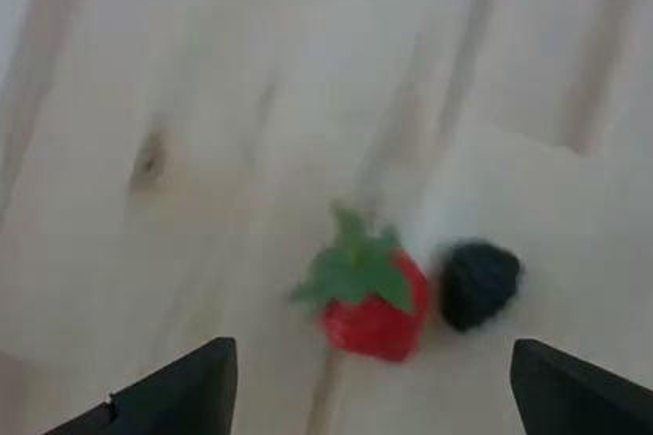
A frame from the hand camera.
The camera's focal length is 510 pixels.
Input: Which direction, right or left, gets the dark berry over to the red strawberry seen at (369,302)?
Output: left
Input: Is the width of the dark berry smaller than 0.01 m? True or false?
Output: False
